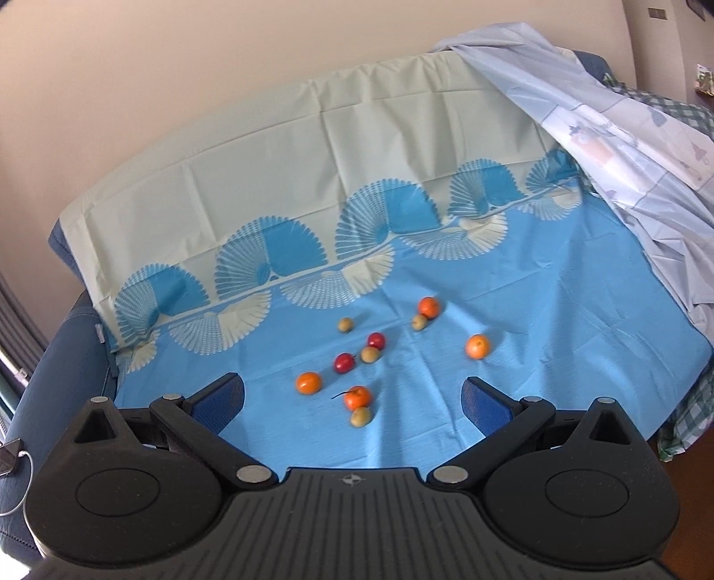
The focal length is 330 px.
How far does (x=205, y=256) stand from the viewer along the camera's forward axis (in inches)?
27.77

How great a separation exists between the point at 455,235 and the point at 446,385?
0.401 metres

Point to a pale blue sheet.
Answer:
(625,147)

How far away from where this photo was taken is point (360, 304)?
0.647 meters

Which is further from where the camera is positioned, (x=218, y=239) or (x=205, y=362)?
(x=218, y=239)

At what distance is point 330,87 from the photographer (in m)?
0.643

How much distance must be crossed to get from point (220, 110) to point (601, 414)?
797 mm

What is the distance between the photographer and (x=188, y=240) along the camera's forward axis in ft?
2.246

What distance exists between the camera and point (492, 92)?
2.351 feet

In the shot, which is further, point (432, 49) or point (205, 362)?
point (432, 49)

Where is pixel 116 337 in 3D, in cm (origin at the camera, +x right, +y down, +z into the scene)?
(-59.4, 9.7, 68.0)

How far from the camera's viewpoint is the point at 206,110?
2.246 feet

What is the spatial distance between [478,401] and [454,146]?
2.601ft

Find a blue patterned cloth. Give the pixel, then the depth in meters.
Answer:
(558,321), 0.469 meters

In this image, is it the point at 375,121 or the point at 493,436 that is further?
the point at 375,121

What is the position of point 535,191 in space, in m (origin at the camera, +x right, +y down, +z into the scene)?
(0.523, -0.310, 0.823)

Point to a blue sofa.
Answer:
(66, 356)

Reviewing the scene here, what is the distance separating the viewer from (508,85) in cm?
66.9

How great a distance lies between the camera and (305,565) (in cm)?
3.6

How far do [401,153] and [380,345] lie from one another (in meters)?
0.449
